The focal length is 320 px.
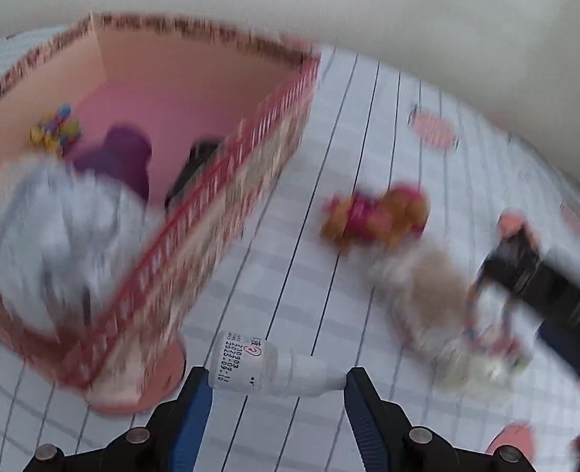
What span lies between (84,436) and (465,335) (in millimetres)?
245

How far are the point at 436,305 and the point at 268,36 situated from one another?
8.46 inches

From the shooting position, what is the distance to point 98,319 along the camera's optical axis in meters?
0.089

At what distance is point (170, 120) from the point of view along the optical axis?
25.7cm

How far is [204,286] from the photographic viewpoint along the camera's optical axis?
18.6 cm

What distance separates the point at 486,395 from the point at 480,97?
1.406 feet

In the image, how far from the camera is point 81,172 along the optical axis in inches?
5.85

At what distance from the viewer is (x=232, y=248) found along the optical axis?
8.22 inches

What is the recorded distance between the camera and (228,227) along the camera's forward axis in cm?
17.6

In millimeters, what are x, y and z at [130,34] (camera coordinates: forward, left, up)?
(222, 137, 190)

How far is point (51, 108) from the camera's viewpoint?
222 mm

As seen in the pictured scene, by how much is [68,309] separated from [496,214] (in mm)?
347

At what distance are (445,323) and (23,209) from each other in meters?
0.227

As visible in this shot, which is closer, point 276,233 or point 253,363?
point 253,363

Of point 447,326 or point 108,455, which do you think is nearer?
point 108,455

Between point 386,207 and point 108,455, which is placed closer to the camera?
point 108,455

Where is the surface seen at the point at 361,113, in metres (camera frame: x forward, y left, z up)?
(0.306, -0.072, 0.127)

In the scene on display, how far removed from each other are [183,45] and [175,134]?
8.0 cm

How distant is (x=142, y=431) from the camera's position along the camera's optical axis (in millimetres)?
67

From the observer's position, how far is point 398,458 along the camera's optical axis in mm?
62

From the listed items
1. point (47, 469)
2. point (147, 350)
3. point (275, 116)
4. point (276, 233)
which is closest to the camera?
point (47, 469)

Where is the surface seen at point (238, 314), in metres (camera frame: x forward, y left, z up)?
(0.188, 0.031, -0.047)

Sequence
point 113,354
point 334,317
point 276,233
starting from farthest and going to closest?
1. point 276,233
2. point 334,317
3. point 113,354
